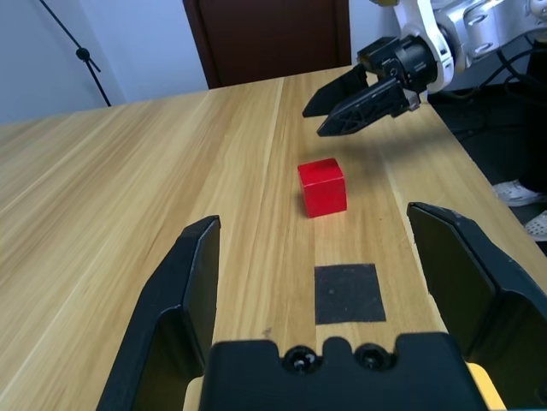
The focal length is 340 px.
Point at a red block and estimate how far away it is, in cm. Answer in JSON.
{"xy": [321, 177], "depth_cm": 31.8}
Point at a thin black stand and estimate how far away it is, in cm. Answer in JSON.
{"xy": [82, 53], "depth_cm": 166.9}
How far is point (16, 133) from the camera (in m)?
0.687
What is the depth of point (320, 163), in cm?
34.2
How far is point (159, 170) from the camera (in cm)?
45.5
